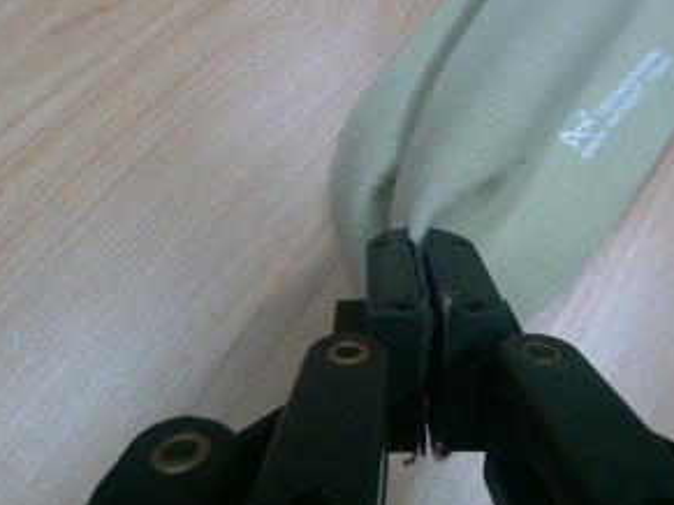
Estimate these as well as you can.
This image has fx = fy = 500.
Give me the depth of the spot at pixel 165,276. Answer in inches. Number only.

5.3

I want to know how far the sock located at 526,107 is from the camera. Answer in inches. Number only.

4.6

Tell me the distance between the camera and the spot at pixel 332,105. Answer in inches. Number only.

5.8

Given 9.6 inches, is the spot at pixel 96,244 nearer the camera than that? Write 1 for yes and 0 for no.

1

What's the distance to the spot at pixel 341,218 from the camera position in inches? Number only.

5.2

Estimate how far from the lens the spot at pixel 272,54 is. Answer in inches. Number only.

6.0

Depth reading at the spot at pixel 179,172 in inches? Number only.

5.6

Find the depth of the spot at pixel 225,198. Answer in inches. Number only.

5.5

